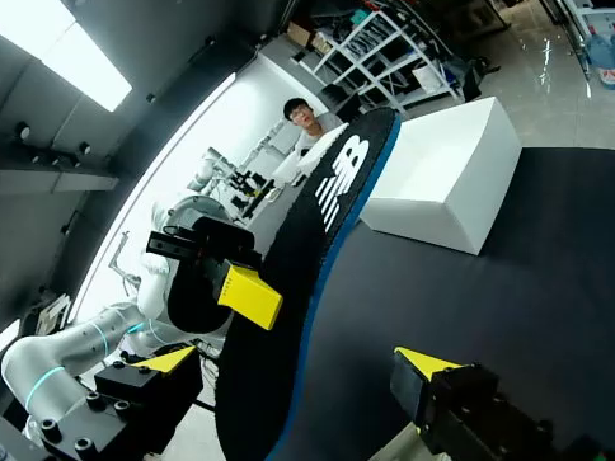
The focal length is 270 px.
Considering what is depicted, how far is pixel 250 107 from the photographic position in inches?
171.68

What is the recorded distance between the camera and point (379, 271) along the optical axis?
0.609 meters

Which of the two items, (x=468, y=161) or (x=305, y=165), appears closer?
(x=468, y=161)

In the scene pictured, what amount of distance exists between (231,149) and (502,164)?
4501mm

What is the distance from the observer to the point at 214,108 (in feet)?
13.868

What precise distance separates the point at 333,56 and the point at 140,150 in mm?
3772

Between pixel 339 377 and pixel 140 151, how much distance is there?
15.823 feet

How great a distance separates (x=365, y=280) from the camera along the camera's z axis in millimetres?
630

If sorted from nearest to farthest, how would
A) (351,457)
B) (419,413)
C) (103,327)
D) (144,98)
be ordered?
1. (419,413)
2. (351,457)
3. (103,327)
4. (144,98)

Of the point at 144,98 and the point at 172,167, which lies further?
the point at 172,167

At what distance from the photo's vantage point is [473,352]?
30.2cm

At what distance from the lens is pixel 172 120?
3.948 meters

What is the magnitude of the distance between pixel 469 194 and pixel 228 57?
5.076 m

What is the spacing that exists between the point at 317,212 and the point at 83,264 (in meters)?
5.626

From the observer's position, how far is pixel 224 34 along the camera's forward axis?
3.788 metres

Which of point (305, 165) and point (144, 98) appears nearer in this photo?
point (305, 165)

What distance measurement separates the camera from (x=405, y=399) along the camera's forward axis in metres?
0.084

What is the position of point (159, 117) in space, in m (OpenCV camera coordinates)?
(-2.538, -2.045, 3.858)

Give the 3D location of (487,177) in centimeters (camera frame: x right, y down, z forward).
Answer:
(31.8, -10.2, 39.0)

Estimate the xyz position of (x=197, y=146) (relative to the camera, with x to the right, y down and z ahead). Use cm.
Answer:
(-189.5, -150.4, 424.1)

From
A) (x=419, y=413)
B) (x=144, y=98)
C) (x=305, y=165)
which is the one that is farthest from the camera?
(x=144, y=98)

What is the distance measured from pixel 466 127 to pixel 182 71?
4994mm

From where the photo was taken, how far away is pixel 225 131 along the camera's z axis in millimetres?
4320
